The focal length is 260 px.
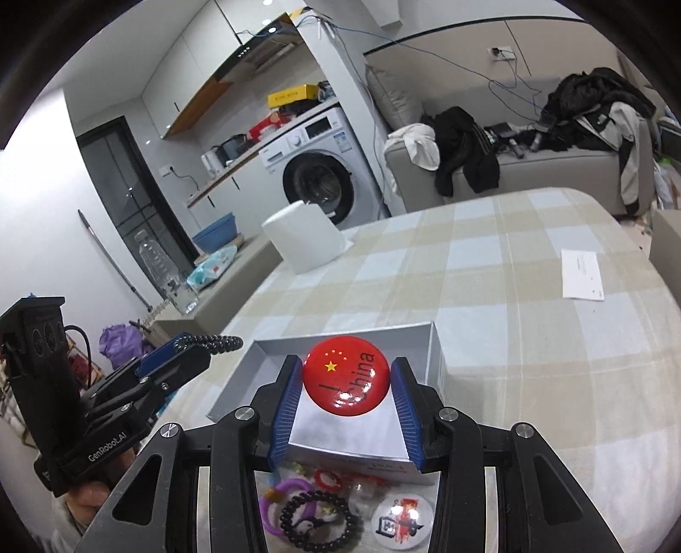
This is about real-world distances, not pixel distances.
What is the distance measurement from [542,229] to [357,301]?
0.941 feet

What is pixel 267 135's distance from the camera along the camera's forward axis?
139.3 cm

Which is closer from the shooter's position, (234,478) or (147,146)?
(234,478)

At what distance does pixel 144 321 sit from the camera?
1.014 metres

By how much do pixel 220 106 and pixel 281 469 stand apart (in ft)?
8.846

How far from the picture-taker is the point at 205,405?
303mm

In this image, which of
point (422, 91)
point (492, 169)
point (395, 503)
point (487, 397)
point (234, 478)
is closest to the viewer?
point (234, 478)

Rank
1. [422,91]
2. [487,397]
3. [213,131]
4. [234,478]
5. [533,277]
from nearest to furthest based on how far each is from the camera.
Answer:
[234,478], [487,397], [533,277], [422,91], [213,131]

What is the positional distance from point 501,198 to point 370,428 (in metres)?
0.448

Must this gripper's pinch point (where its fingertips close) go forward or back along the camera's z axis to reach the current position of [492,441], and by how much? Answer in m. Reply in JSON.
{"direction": "back", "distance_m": 0.066}

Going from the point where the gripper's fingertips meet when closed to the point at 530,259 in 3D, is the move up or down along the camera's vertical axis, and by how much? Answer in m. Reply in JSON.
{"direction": "up", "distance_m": 0.080}

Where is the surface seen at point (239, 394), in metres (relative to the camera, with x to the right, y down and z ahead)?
(-0.106, 0.097, 0.227)

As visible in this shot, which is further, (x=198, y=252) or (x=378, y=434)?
(x=198, y=252)

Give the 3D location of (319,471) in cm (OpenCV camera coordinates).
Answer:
(-2.1, 12.9, 16.0)

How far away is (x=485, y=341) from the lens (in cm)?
21.0

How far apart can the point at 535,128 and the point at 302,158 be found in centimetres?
120.3

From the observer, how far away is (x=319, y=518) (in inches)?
5.32

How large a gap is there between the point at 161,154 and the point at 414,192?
229.3cm

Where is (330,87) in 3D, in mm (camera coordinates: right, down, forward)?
(-99, -1133, 1099)

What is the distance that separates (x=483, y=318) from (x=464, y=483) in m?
0.213

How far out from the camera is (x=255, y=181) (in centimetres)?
162.6

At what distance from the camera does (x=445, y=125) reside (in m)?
1.000

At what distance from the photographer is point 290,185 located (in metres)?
1.445

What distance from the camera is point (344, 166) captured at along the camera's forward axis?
123.8 centimetres

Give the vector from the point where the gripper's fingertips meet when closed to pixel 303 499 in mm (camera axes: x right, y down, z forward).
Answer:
(-32, 105, 11)

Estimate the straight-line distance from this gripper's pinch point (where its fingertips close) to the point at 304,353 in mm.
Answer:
119
